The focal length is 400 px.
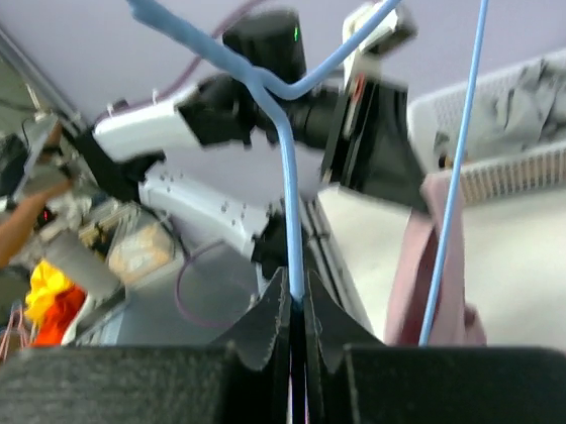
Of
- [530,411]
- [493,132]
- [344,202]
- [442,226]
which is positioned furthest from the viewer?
[344,202]

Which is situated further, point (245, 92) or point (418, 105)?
point (418, 105)

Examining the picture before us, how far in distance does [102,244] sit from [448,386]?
1424 mm

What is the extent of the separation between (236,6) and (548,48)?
0.653 meters

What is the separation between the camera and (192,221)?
0.609 metres

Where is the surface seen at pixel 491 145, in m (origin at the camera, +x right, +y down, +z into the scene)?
(0.285, -0.090, 0.527)

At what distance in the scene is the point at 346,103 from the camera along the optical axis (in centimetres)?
33.5

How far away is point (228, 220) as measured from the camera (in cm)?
58.4

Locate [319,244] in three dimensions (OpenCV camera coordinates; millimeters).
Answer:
(70, 62, 746)

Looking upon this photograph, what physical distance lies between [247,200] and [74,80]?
1.342 ft

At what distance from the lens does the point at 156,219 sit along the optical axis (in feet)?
3.017

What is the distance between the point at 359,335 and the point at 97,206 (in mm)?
1586

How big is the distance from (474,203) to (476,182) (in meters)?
0.060

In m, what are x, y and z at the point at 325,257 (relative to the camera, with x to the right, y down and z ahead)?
(0.078, 0.083, 0.708)

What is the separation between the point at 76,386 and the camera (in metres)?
0.032

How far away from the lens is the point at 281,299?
112mm

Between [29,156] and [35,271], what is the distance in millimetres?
710

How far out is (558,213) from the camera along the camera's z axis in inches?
21.52

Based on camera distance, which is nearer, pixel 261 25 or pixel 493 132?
pixel 261 25

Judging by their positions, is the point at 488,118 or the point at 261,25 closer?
the point at 261,25

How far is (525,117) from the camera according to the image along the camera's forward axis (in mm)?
514

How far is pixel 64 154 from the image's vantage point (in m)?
0.780

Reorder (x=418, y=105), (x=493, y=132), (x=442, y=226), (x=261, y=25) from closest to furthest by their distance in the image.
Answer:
1. (x=442, y=226)
2. (x=261, y=25)
3. (x=493, y=132)
4. (x=418, y=105)
